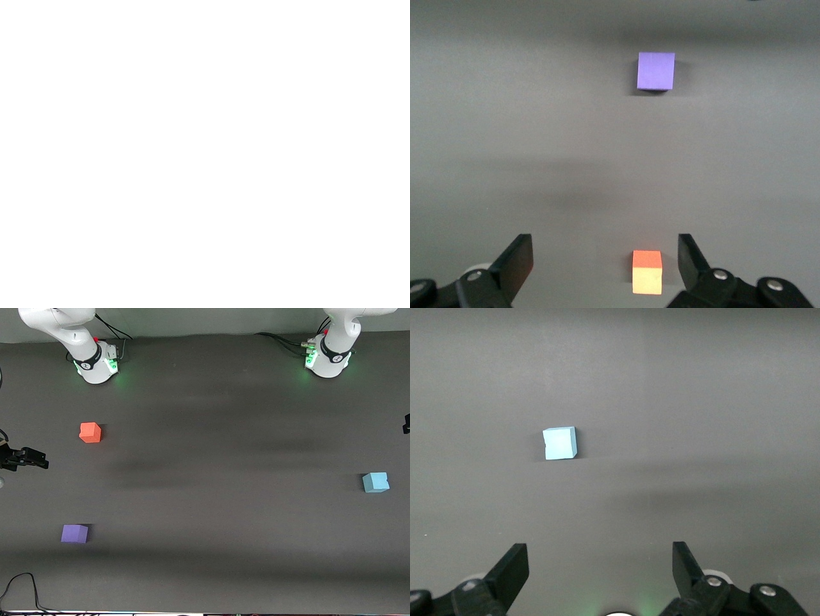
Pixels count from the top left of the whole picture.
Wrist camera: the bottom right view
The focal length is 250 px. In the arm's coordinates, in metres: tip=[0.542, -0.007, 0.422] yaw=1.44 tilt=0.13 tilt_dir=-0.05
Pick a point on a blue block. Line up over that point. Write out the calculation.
Blue block: at (561, 442)
Where the gripper would land: (610, 452)
Error right in the picture ≈ -0.101 m
Error up in the picture ≈ 0.032 m
Picture right, in the arm's axes = (cos(yaw), sin(yaw)) = (cos(1.44), sin(1.44)) = (0.130, 0.991)
Picture up, in the arm's axes = (-sin(yaw), cos(yaw)) = (-0.991, 0.130)
Move = error right · picture right + error up · picture up = -0.101 · (0.130, 0.991) + 0.032 · (-0.991, 0.130) = (-0.045, -0.096) m
Target = tip + move = (0.542, -0.007) + (-0.045, -0.096) = (0.497, -0.103) m
Length of the move = √((-0.045)² + (-0.096)²) = 0.106 m
Lined up before moving (within 0.02 m)? 0.106 ≥ 0.02, so no
